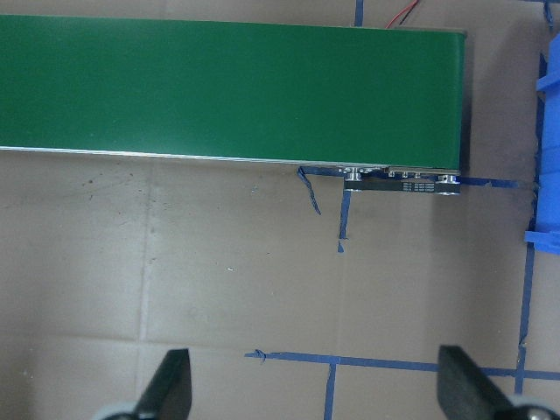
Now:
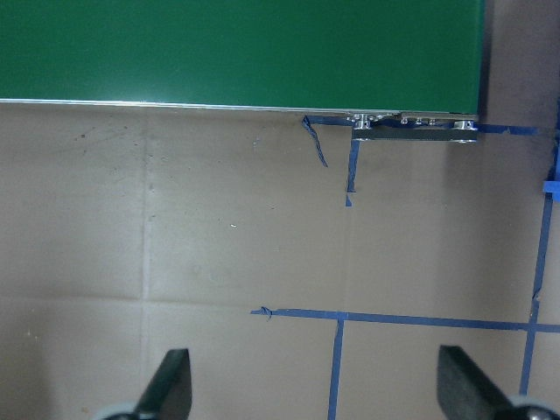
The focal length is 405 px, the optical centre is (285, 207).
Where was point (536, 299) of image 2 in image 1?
[523, 346]
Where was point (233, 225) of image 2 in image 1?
[230, 268]
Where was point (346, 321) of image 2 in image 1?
[338, 365]
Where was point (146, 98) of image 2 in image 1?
[153, 149]
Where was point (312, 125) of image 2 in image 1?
[307, 175]
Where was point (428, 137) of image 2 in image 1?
[414, 189]
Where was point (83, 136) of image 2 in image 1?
[91, 181]
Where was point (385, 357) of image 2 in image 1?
[376, 402]
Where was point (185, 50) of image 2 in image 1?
[191, 107]
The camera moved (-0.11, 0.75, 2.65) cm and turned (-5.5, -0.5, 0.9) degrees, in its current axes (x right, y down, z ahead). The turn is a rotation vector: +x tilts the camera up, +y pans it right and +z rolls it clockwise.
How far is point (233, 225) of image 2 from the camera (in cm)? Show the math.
Same point in image 1: (230, 268)
Lens distortion: small
With the camera's turn undone = (230, 268) rotated by (5.5, 0.5, -0.9) degrees = (235, 229)
Shift in y = 229 - 225 = 4 px, too small to triangulate
Depth: about 50.2 cm
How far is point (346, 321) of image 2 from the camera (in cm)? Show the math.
Same point in image 1: (338, 365)
Lens distortion: small
With the camera's turn undone = (338, 365) rotated by (5.5, 0.5, -0.9) degrees = (342, 321)
Shift in x = 342 - 346 = -4 px, too small to triangulate
Depth: about 51.1 cm
